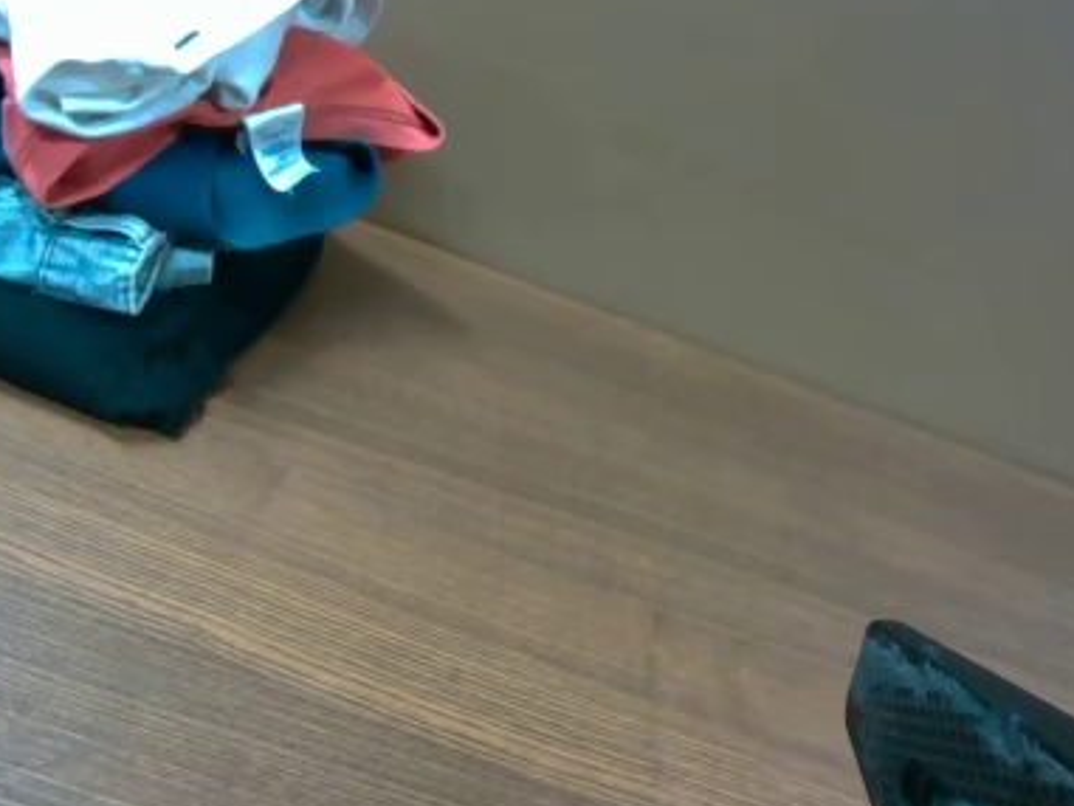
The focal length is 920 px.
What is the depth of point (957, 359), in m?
0.601
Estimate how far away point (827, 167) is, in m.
0.560
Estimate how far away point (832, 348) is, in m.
0.613
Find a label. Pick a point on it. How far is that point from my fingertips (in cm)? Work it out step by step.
Where the fingertips would meet: at (407, 666), depth: about 9.5 cm
Label: at (274, 128), depth: about 41.2 cm
Forward = object depth - fingertip depth = 41.2 - 9.5 = 31.7 cm
Right of the fingertips: about -6.3 cm
Down from the fingertips: about -13.0 cm
Distance = sqrt(forward^2 + right^2 + down^2) = sqrt(31.7^2 + (-6.3)^2 + (-13.0)^2) = 34.8 cm
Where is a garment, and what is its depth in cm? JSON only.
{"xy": [128, 367], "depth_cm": 37.3}
